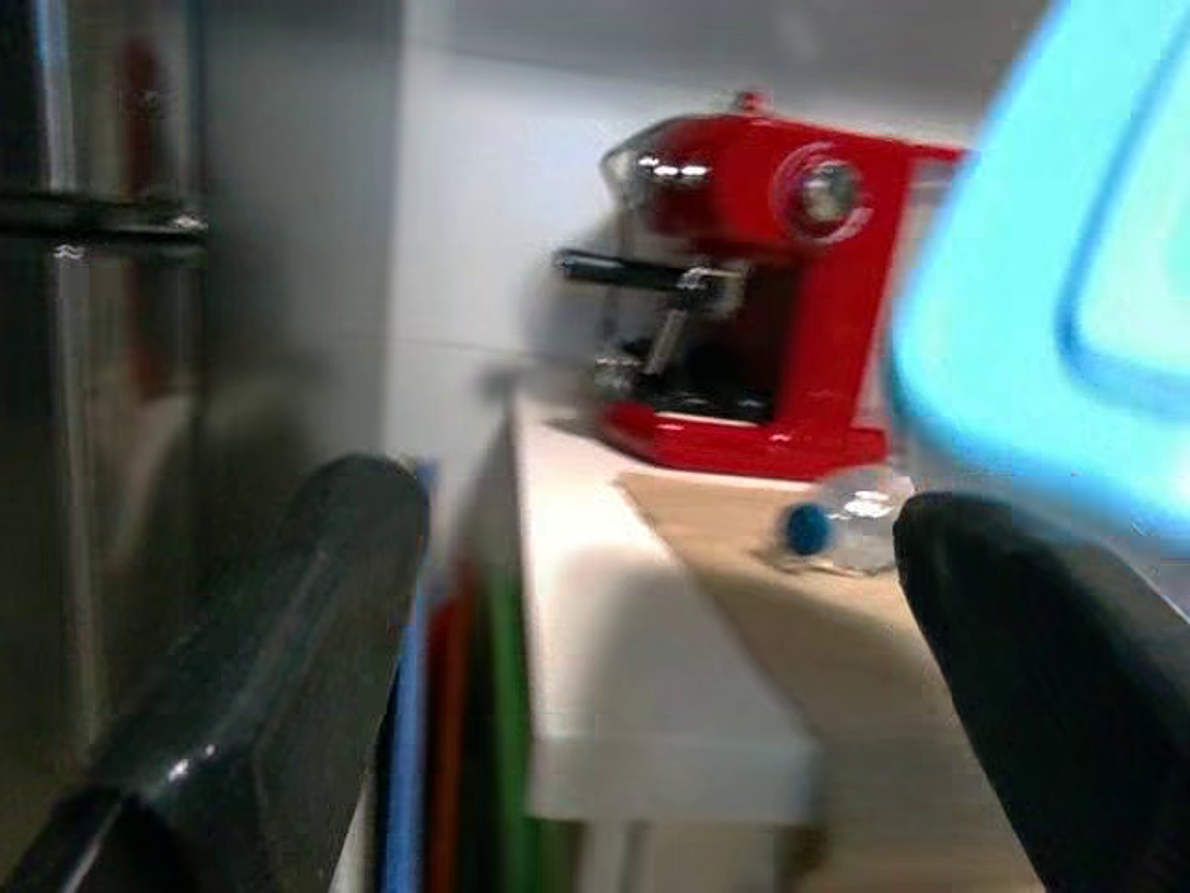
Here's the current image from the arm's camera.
Input: Does hugging the right side of the frame give less or more clearance from the blue lid than hugging the left side?
A. more B. less
Output: B. less
Input: Would the blue lid appear on the right or left if this photo were shown unmirrored?
A. left B. right
Output: B. right
